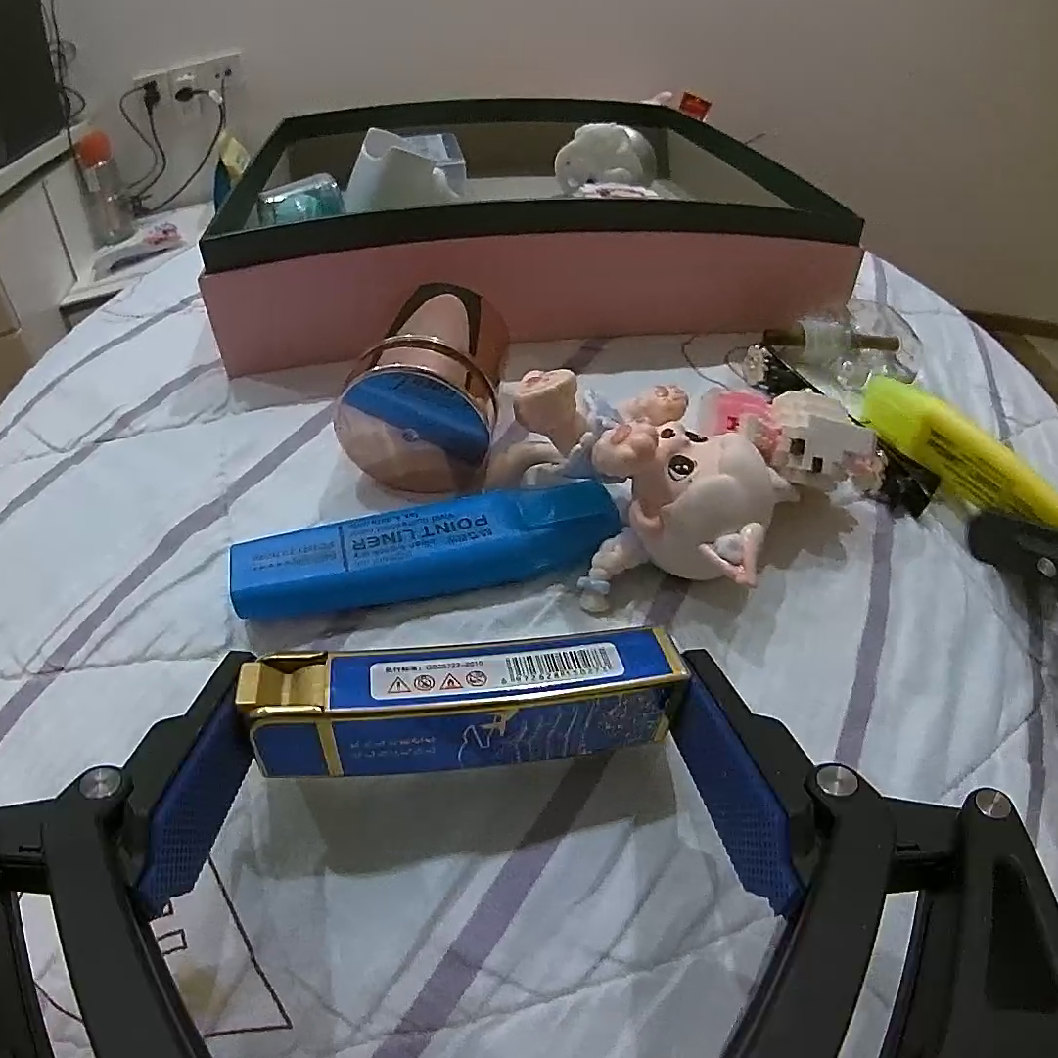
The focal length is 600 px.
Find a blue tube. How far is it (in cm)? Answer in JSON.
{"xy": [489, 538], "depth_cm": 14.7}
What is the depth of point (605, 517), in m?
0.151
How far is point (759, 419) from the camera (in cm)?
15.6
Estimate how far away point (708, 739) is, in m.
0.092
